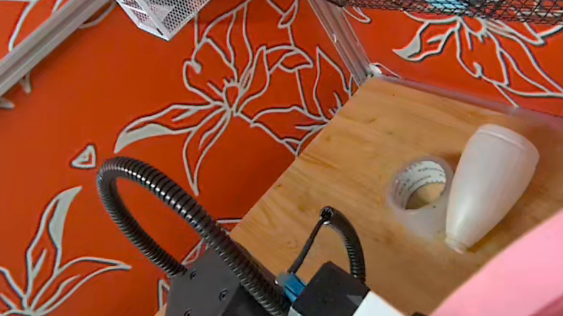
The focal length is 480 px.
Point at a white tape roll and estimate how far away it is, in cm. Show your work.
Location: (428, 170)
Endpoints: (412, 232), (424, 158)
Apparent span = √((424 − 412)² + (232 − 158)²) = 75 px
Physical span ≈ 10.2 cm
Depth = focal length × physical span / apparent span = 480 × 10.2 / 75 = 65.3 cm
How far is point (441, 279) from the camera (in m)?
0.582
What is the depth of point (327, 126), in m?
0.923
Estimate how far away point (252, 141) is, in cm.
91.6
